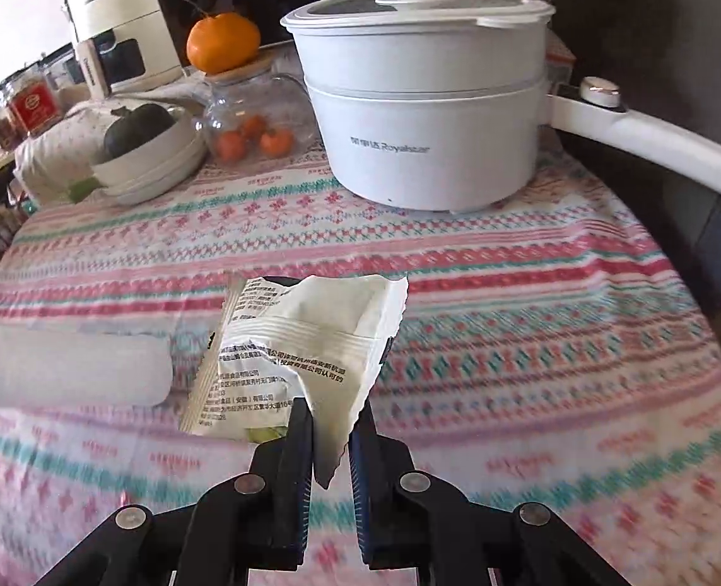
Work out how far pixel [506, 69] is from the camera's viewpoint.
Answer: 23.0 centimeters
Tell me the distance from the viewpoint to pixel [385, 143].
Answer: 28.5 centimeters
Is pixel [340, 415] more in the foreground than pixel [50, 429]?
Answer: yes
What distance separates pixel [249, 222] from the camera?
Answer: 37.6 centimeters
